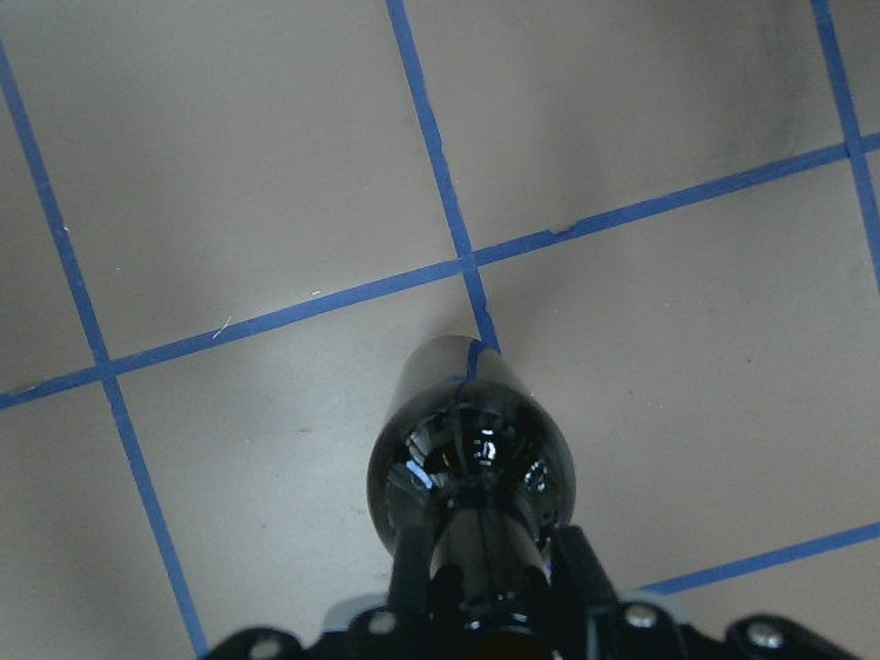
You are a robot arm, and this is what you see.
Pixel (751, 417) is 0.0 centimetres above the work surface.
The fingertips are 24.2 centimetres off the work surface.
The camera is 39.5 centimetres above the work surface.
